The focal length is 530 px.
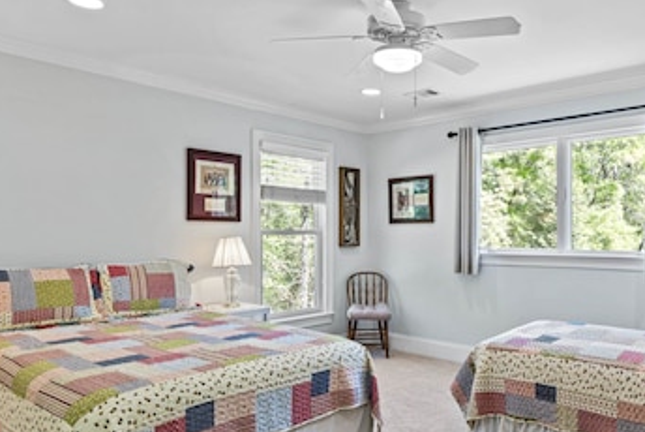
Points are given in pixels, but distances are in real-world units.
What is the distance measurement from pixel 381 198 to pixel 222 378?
3869 mm

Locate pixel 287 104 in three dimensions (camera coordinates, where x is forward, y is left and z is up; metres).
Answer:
(5.19, 0.28, 1.03)

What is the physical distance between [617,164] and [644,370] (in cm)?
226

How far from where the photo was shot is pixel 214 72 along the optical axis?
14.2 feet

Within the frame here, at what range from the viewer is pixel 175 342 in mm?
2880

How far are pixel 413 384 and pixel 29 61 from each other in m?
3.62

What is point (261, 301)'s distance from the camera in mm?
5078

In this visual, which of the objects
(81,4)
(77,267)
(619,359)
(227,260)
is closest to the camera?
(619,359)

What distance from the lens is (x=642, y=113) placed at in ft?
12.6

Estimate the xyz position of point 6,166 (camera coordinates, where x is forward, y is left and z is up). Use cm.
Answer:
(382, 197, 30)

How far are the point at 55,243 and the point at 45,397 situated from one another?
1984mm

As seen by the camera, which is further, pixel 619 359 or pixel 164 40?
pixel 164 40

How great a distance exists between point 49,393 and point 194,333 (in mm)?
963

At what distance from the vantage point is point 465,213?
16.0ft

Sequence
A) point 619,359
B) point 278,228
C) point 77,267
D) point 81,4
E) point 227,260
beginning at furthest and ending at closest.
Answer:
point 278,228
point 227,260
point 77,267
point 81,4
point 619,359

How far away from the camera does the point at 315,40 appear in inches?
137

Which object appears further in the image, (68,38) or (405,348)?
(405,348)

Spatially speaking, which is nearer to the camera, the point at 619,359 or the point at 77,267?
the point at 619,359

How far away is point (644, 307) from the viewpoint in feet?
12.3

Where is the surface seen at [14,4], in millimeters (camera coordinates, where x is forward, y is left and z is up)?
(3256, 1614, 1120)

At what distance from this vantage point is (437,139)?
5.35m

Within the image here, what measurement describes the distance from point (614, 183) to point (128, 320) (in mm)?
3747

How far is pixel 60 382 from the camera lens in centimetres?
224
